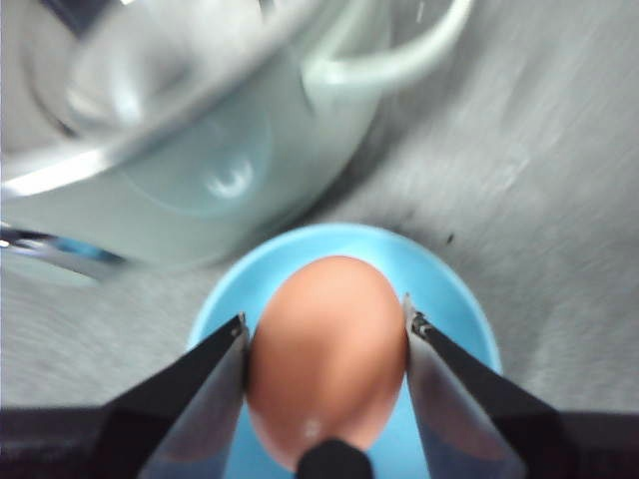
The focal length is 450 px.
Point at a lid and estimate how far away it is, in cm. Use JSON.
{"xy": [67, 79], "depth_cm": 24.3}
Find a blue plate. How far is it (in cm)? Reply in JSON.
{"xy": [413, 269], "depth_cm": 19.0}
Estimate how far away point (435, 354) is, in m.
0.104
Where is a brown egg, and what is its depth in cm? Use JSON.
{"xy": [326, 363], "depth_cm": 10.3}
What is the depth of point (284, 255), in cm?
19.3
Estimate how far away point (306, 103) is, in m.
0.143
